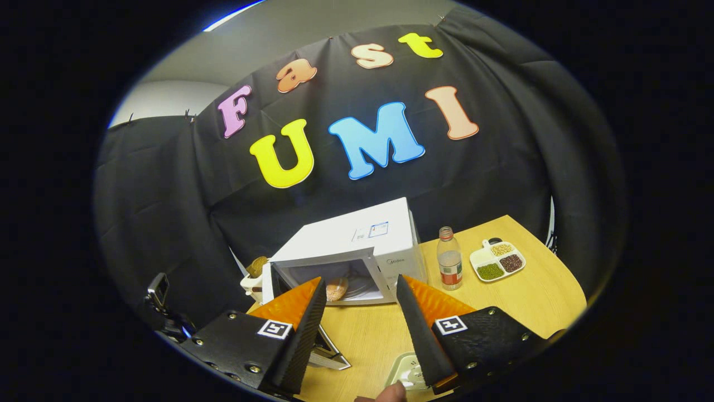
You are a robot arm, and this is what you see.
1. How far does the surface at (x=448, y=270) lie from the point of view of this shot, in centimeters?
37.7 cm
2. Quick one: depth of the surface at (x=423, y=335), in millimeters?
68 mm
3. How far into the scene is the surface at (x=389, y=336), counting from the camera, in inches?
13.6 in
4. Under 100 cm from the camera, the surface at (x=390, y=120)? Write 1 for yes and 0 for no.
1
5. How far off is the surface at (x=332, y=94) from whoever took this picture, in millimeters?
603 mm
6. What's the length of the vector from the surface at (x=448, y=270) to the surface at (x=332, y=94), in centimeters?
82.0 cm
